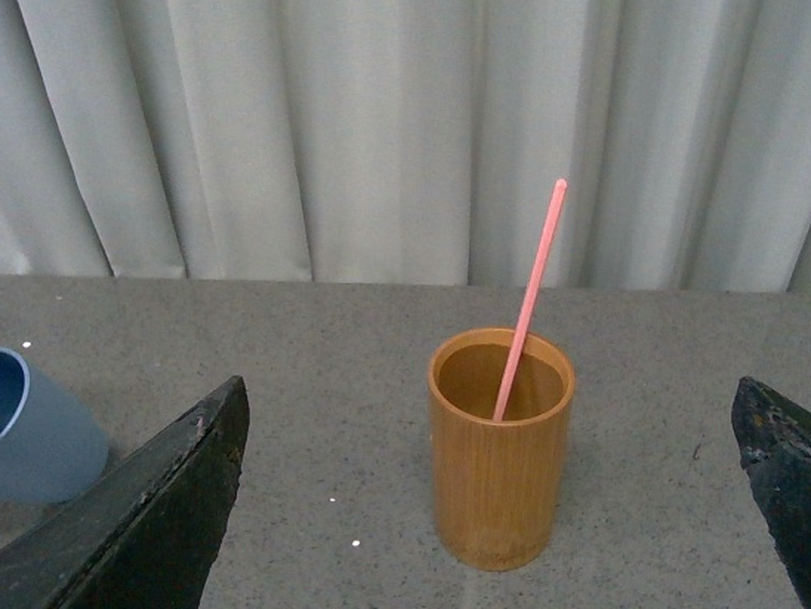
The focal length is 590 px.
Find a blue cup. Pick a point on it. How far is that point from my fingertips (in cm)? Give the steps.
Where the fingertips would meet: pixel (478, 392), depth ~ 10.0 cm
Blue cup: pixel (22, 428), depth ~ 33.6 cm
Forward = object depth - fingertip depth = 33.6 - 10.0 = 23.6 cm
Right of the fingertips ~ -24.3 cm
Down from the fingertips ~ 7.5 cm
Distance = sqrt(forward**2 + right**2 + down**2) = sqrt(23.6**2 + (-24.3)**2 + 7.5**2) = 34.7 cm
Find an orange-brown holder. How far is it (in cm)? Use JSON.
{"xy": [499, 468], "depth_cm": 31.8}
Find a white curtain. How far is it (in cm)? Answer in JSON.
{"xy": [401, 76], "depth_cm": 52.3}
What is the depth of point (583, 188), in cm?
61.6
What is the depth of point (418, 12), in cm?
49.8
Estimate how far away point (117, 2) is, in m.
0.532
